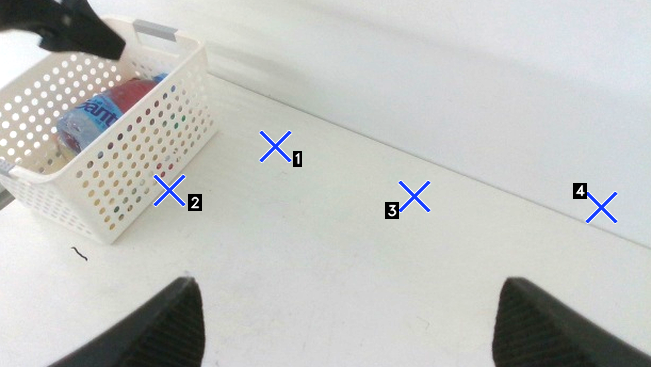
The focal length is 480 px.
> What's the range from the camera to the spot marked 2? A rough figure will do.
approx. 65 centimetres
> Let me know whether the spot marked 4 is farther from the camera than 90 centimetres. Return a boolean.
false
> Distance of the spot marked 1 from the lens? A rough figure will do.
approx. 69 centimetres
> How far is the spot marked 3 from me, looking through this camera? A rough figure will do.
approx. 62 centimetres
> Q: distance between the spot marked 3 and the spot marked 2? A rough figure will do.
approx. 33 centimetres
